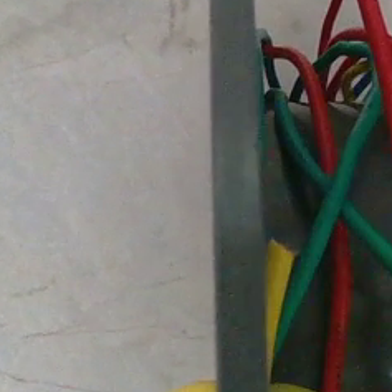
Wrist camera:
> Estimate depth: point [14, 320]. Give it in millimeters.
Around 244 mm.
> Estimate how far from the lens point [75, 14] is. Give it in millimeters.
Maybe 240 mm.
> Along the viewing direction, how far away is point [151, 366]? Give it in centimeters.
I'd estimate 24.3 cm.
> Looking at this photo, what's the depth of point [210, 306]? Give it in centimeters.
It's 24.3 cm away.
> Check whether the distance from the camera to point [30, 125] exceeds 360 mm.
No.
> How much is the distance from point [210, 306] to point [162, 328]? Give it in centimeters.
roughly 1.9 cm
